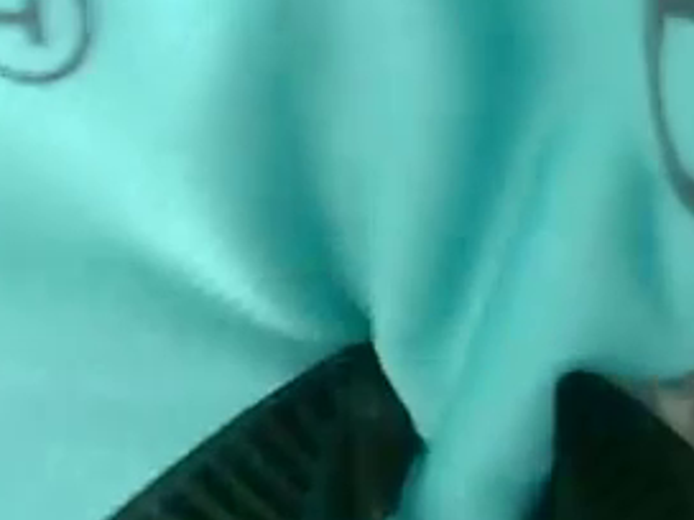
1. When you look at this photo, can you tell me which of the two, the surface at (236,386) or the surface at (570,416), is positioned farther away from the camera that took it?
The surface at (236,386), by depth.
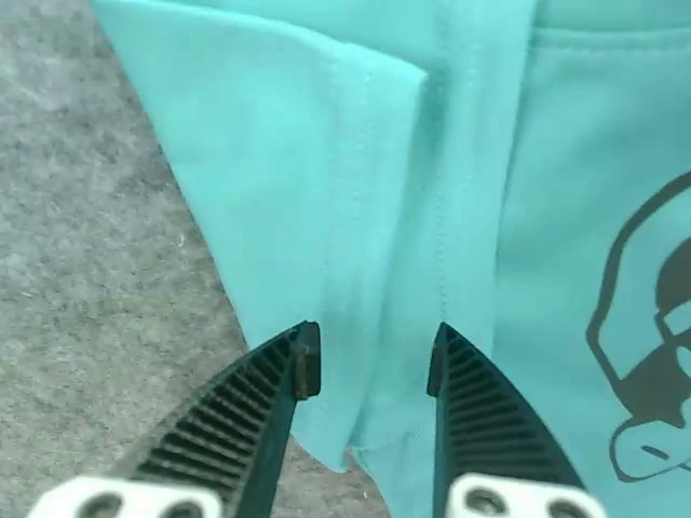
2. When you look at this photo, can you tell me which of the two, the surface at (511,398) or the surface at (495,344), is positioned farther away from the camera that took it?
The surface at (495,344), by depth.
